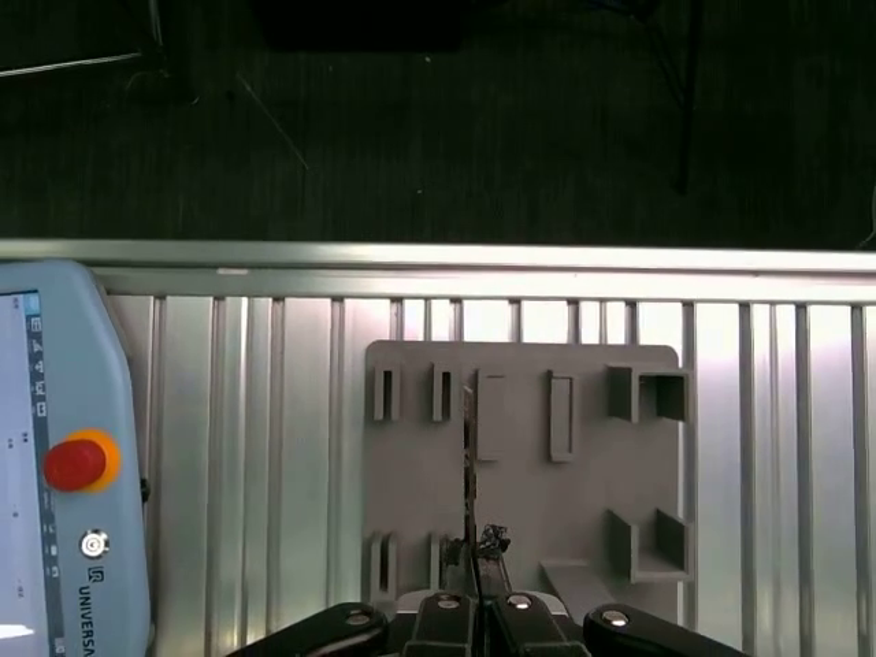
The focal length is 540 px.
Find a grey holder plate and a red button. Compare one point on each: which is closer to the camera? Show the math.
Grey holder plate: at (576, 420), depth ~ 34.5 cm
Red button: at (74, 464), depth ~ 30.0 cm
Comparison: 30.0 < 34.5
Closer: red button
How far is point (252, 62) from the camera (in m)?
1.163
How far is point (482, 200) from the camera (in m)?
1.160
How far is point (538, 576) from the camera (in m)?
0.352
